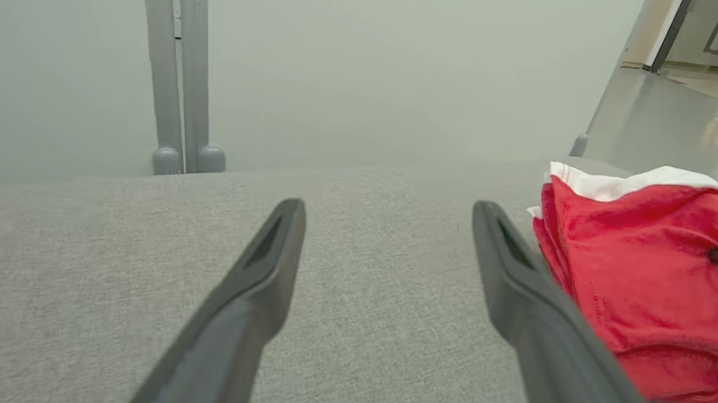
So how far away from us is the spot at (39, 254) in this picture? Answer: approximately 10.5 inches
Which sits in front relative to the camera, the spot at (566, 128) or the spot at (406, 54)? Answer: the spot at (406, 54)
I want to know how far the spot at (368, 136) is from the camera. Answer: approximately 32.7 inches
Seen from the camera, which is farther off, the spot at (660, 242) or the spot at (92, 310)? Answer: the spot at (660, 242)
Say the depth of the spot at (234, 308). Answer: approximately 2.9 inches
